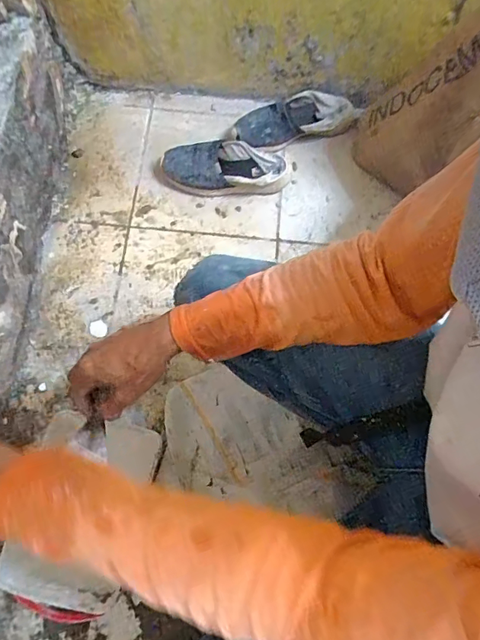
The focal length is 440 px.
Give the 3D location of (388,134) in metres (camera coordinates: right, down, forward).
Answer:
(0.278, -0.346, 0.816)

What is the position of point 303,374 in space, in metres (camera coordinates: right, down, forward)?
(0.073, 0.063, 0.502)

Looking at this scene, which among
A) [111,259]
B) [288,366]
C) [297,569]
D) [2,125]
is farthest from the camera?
[111,259]

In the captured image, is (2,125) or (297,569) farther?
(2,125)

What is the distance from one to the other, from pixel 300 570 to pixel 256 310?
24.1 cm

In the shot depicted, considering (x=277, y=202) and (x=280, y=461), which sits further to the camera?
(x=277, y=202)

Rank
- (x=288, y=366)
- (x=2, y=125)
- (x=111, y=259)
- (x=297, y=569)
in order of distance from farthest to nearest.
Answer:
(x=111, y=259) → (x=2, y=125) → (x=288, y=366) → (x=297, y=569)

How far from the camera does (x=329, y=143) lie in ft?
3.119

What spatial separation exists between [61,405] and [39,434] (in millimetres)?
63

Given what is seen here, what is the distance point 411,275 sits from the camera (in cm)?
43.1

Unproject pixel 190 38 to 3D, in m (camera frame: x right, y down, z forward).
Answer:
(-0.097, -0.549, 0.852)

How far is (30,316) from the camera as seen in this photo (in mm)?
810

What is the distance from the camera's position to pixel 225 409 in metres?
0.763

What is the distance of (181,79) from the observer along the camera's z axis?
0.943 m

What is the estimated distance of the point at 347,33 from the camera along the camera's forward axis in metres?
0.818

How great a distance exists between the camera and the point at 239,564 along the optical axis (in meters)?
0.294

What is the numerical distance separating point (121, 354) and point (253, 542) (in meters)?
0.250

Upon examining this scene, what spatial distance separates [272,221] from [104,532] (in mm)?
703

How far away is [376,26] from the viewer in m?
0.807

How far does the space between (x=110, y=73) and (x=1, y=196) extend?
407 millimetres

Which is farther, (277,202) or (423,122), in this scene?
(277,202)

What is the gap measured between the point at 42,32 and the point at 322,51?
1.738 feet

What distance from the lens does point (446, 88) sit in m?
0.706
